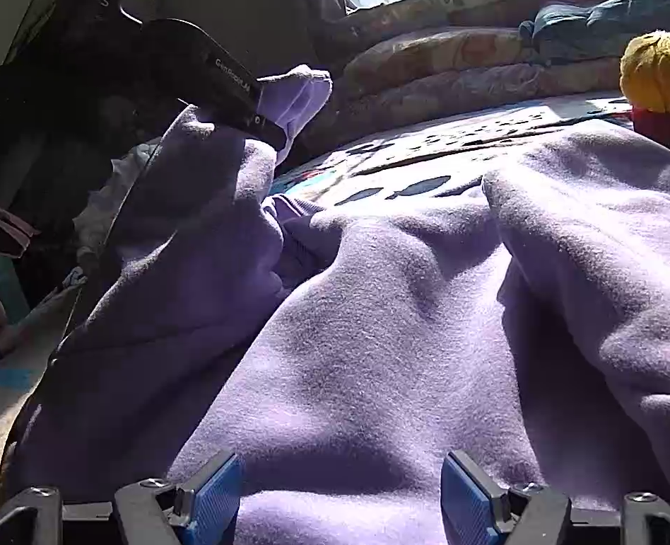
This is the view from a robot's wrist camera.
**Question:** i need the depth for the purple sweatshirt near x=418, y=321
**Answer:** 8.1 inches

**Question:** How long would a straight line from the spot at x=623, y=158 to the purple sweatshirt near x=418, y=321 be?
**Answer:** 6.4 inches

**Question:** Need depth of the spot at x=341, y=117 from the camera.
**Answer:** 61.6 inches

